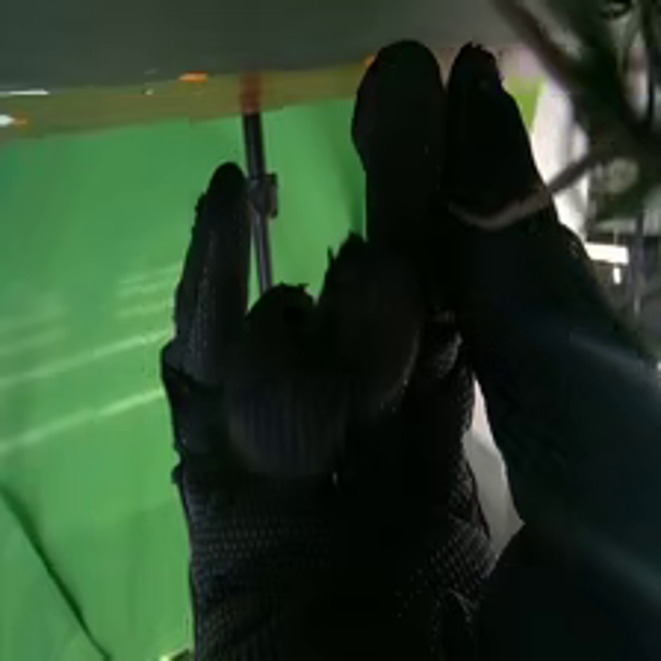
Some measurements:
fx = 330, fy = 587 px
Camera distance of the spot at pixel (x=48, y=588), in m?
around 1.073 m

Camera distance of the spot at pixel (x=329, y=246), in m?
around 1.260 m

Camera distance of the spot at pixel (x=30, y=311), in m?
around 0.969 m

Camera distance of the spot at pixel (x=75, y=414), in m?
around 1.043 m

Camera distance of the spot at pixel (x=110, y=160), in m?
around 1.001 m

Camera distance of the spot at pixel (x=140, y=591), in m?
around 1.190 m

